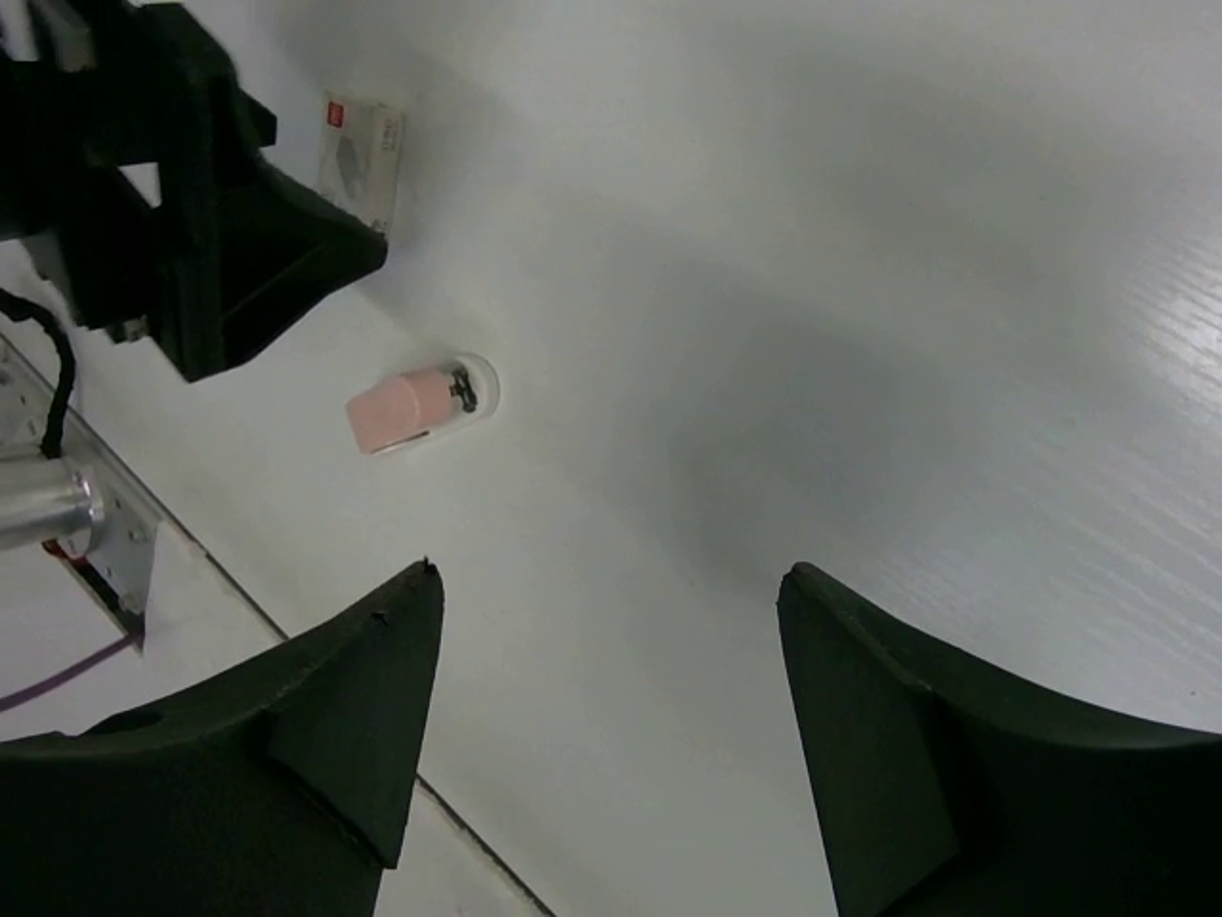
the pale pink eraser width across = 2.4 cm.
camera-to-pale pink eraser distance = 27.9 cm.
